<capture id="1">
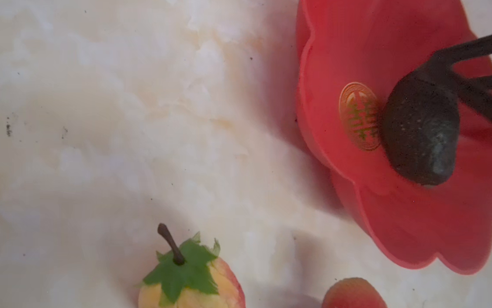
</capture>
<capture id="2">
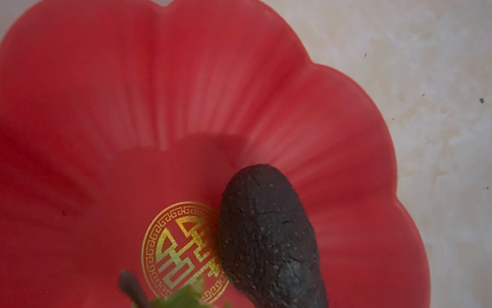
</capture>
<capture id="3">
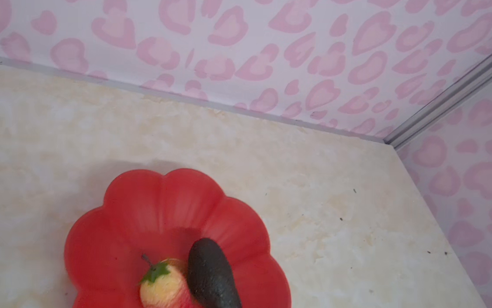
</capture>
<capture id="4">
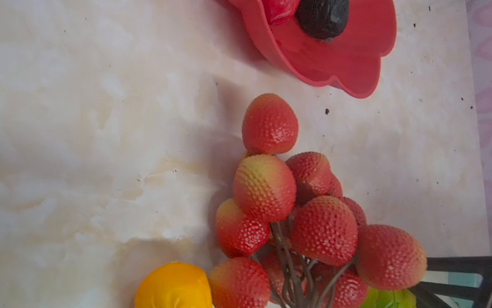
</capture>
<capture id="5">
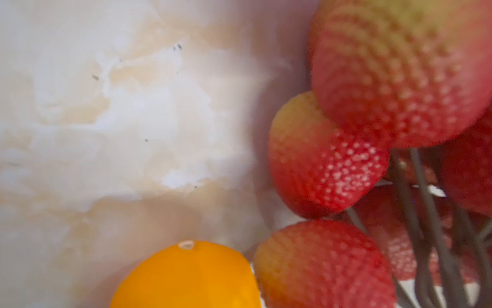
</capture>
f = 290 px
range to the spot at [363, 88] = 7.1 centimeters.
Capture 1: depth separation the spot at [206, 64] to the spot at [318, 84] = 5.9 centimeters.
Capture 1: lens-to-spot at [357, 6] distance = 29.3 centimeters.
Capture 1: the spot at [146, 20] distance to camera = 19.3 centimeters.
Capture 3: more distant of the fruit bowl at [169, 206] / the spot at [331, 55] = The spot at [331, 55].
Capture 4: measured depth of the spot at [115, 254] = 15.6 centimeters.
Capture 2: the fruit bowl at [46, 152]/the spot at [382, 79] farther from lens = The spot at [382, 79].
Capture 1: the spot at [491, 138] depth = 31.8 centimeters.
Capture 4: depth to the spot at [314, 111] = 32.0 centimeters.
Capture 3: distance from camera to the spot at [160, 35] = 47.0 centimeters.
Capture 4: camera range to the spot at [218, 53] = 24.1 centimeters.
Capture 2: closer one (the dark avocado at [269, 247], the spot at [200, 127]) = The dark avocado at [269, 247].
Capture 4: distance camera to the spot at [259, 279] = 16.9 centimeters.
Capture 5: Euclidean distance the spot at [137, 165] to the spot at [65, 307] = 4.7 centimeters.
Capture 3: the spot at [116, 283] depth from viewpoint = 29.0 centimeters.
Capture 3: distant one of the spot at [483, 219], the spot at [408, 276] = The spot at [483, 219].
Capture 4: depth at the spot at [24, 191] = 12.9 centimeters.
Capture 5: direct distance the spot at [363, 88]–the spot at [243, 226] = 6.3 centimeters.
